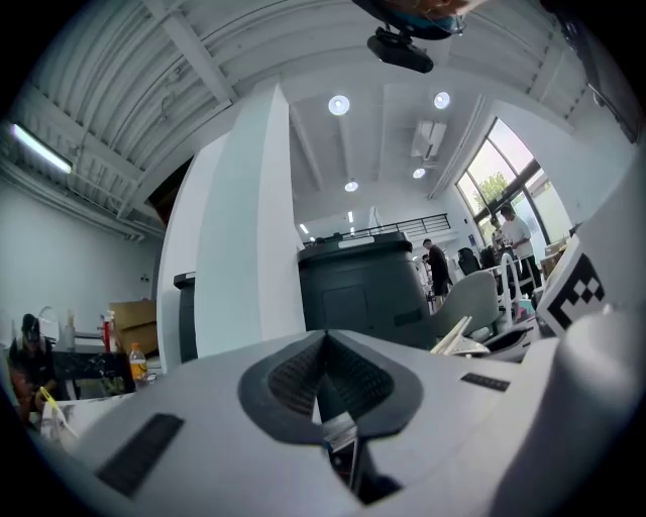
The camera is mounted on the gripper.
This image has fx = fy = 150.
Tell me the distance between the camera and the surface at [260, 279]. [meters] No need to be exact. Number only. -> 0.3
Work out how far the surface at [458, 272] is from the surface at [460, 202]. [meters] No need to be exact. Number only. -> 2.9
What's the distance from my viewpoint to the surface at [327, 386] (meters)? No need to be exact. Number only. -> 0.4
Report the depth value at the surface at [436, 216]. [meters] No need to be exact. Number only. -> 5.8
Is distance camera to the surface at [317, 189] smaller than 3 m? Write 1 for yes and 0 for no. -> 0
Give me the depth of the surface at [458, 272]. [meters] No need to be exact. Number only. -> 5.0
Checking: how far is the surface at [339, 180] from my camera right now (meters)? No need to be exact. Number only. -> 6.3
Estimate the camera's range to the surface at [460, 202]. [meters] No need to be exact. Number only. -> 4.8
